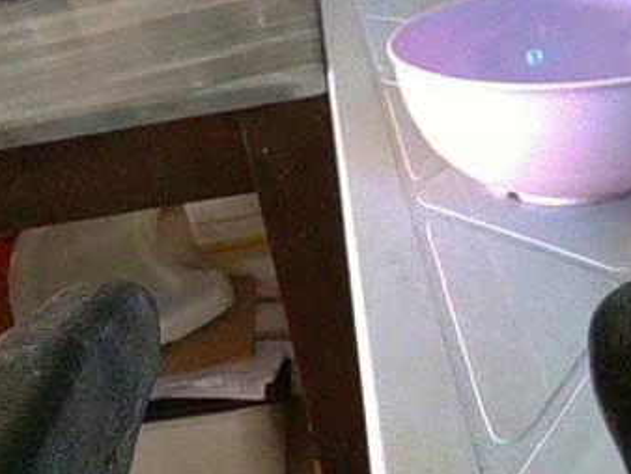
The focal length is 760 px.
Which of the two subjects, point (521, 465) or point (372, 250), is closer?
point (521, 465)

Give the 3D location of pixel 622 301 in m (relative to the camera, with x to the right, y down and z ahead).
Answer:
(0.039, 0.008, 0.095)

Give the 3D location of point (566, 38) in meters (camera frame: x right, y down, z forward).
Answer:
(0.112, -0.089, 0.340)

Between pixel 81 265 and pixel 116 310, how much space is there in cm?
107.5

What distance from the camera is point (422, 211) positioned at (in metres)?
0.309

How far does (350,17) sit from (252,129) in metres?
0.143

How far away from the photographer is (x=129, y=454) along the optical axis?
0.304 feet

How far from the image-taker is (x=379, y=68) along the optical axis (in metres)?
0.478

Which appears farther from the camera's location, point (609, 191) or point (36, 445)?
point (609, 191)

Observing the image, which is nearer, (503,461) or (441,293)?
(503,461)

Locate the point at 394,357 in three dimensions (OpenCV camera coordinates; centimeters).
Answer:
(2.4, 3.7, 23.2)

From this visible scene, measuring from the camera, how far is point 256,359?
954 millimetres

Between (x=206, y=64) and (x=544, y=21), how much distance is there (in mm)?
274

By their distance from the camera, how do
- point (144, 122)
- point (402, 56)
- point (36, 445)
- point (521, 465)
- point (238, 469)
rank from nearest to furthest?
1. point (36, 445)
2. point (521, 465)
3. point (402, 56)
4. point (144, 122)
5. point (238, 469)

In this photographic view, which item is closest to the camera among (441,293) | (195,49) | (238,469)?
(441,293)

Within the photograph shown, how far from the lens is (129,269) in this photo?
107.9cm

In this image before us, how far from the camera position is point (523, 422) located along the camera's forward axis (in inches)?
7.82

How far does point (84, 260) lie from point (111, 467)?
3.560ft

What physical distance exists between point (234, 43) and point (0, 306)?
28.74 inches

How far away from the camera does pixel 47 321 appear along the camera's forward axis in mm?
79

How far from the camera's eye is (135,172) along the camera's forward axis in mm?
541

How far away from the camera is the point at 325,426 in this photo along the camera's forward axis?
71.2cm

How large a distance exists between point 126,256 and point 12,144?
0.609 metres
